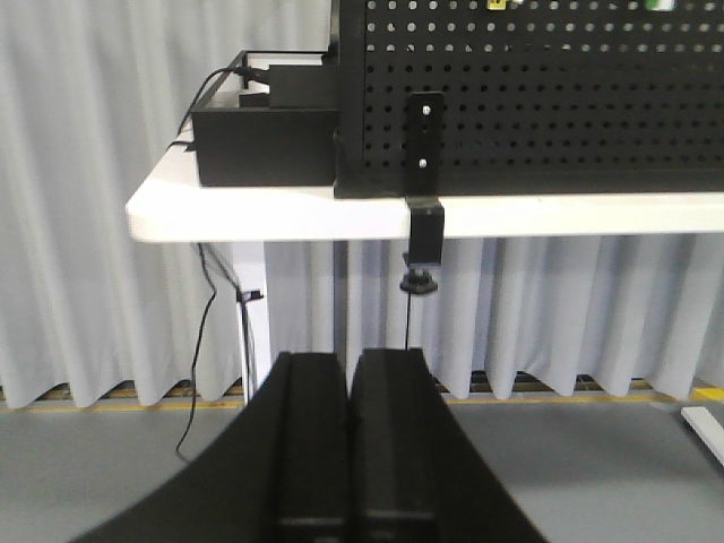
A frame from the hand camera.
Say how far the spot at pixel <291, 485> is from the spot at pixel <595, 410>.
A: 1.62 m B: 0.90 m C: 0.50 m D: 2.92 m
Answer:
A: 1.62 m
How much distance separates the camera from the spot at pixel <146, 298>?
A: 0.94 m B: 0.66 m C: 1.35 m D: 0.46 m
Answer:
C: 1.35 m
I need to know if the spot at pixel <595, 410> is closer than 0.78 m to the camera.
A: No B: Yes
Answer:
A: No
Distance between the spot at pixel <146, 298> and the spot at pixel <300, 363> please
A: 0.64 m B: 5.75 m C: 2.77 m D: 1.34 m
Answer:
D: 1.34 m
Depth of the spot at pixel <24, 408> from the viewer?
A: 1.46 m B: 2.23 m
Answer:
A: 1.46 m
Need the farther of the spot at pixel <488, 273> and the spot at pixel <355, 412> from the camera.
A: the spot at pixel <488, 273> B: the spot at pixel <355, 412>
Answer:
A: the spot at pixel <488, 273>
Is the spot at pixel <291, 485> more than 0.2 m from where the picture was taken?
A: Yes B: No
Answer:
B: No
